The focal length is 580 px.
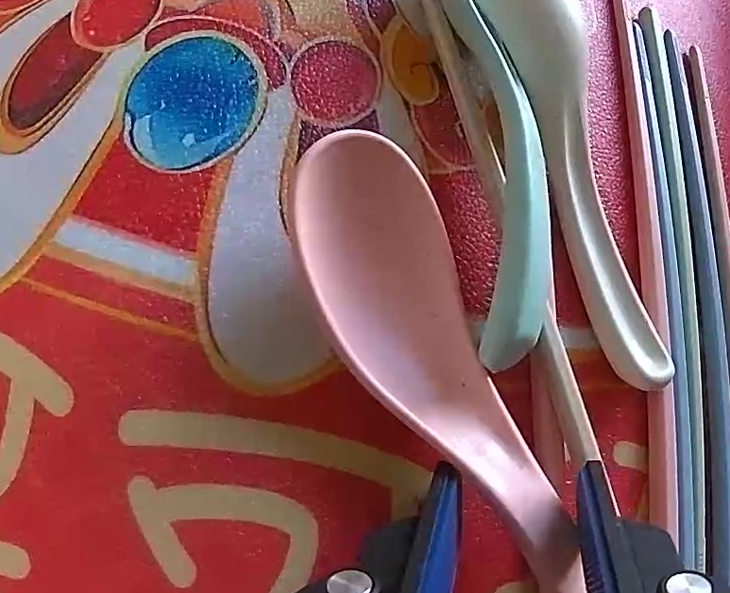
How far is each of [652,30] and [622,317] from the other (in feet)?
0.399

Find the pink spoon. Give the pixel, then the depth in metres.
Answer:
(408, 314), 0.121 metres

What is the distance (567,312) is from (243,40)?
0.372 feet

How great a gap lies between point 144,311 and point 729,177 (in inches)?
7.92

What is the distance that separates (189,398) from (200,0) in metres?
0.102

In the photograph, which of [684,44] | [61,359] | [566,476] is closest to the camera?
[61,359]

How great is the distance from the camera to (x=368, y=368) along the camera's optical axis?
0.369 ft

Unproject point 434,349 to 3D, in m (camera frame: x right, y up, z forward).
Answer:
(0.015, -0.011, 0.122)

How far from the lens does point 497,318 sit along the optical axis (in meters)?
0.121

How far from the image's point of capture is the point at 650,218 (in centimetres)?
16.0

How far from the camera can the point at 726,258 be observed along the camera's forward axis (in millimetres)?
167

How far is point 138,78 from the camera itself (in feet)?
0.427

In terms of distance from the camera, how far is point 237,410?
0.120 m

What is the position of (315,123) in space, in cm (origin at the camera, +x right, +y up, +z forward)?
(-1.4, 4.3, 14.1)

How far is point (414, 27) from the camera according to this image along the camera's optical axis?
157 millimetres

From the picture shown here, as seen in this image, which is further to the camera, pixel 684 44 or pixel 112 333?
pixel 684 44

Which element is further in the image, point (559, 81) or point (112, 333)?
point (559, 81)

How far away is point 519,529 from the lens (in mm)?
111
